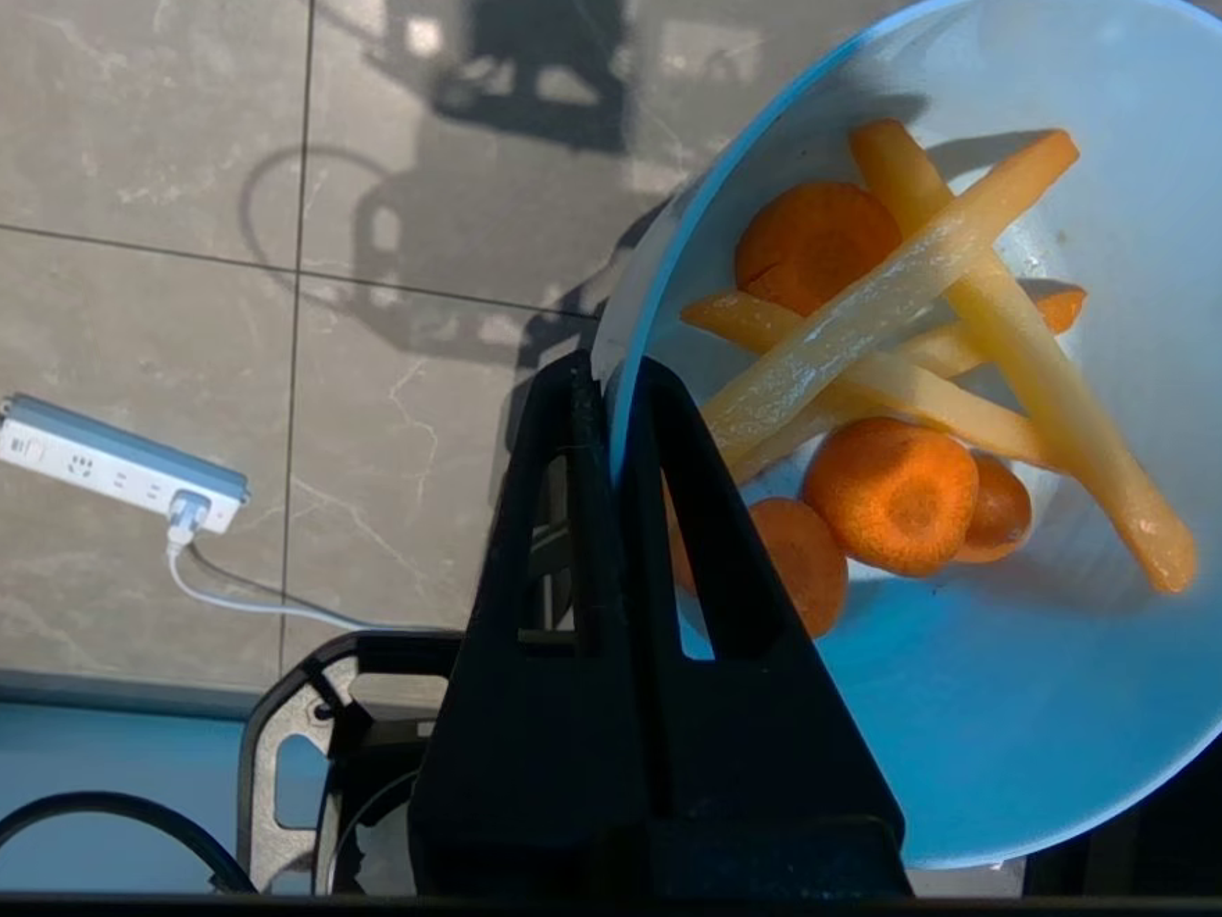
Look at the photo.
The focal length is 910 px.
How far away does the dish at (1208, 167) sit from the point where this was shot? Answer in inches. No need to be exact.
5 inches.

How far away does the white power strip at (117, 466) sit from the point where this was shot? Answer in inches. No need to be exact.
31 inches.

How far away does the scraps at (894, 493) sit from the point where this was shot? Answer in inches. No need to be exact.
6 inches.

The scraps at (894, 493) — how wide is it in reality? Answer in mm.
29 millimeters.

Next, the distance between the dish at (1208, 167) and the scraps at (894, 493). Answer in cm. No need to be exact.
7 centimeters.

